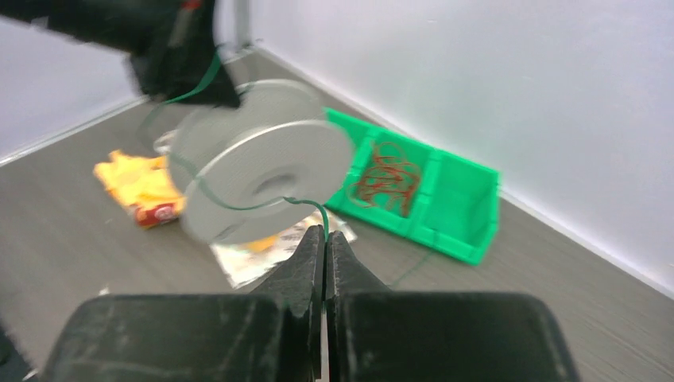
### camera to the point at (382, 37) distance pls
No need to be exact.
70 centimeters.

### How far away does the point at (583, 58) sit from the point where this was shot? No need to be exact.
51 centimeters.

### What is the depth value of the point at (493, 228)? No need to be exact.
54 centimeters.

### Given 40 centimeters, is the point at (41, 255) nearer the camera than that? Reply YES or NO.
NO.

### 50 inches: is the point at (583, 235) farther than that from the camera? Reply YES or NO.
NO.

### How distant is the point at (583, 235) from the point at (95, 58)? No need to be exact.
102 centimeters.

